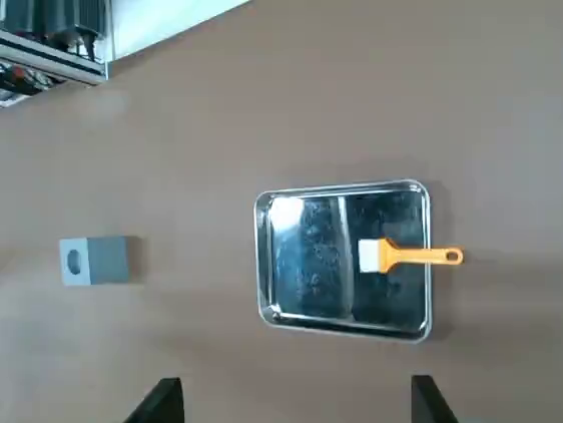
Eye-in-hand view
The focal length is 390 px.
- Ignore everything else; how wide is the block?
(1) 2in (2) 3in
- 2
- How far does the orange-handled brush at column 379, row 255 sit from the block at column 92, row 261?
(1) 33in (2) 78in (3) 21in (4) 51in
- 3
